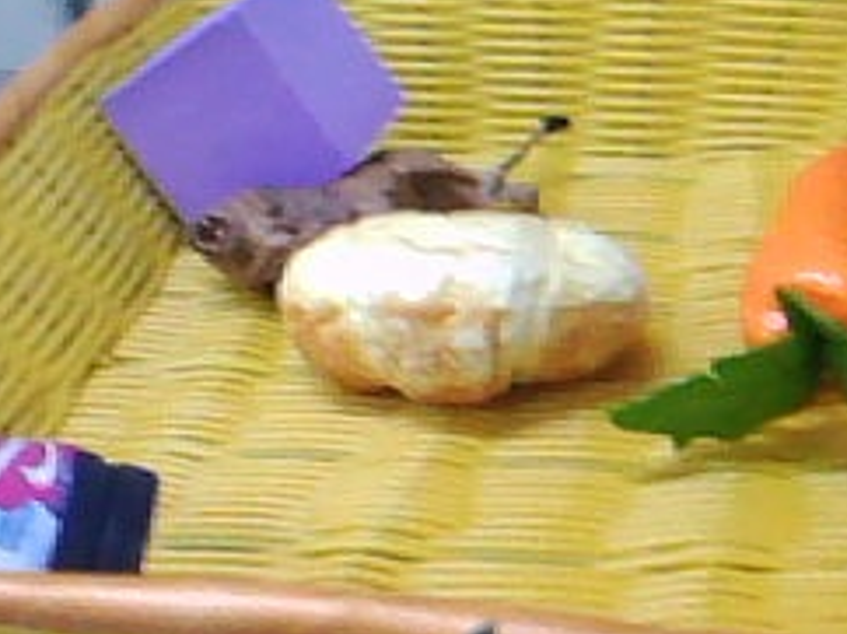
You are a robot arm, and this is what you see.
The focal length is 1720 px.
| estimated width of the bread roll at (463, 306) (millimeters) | 47 |
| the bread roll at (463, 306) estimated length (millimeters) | 94 |
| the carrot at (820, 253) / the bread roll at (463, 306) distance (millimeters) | 96 |
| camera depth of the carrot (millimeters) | 443 |
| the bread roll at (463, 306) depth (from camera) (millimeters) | 419 |
